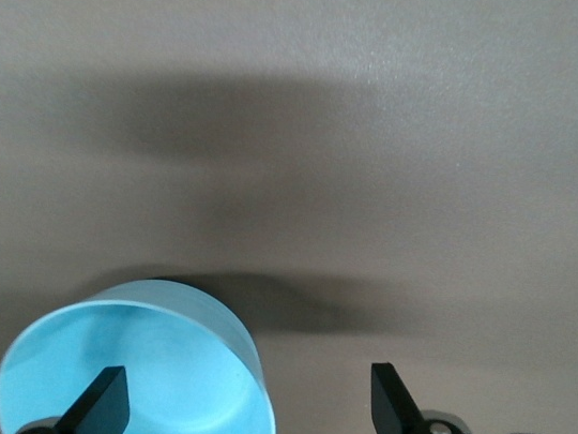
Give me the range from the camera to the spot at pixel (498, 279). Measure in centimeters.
20 centimeters

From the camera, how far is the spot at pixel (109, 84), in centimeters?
18 centimeters

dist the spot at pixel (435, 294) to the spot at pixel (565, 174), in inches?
3 inches

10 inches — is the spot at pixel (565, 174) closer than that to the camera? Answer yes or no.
Yes

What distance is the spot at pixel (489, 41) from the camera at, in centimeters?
17 centimeters

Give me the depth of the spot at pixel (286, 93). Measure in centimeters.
18 centimeters

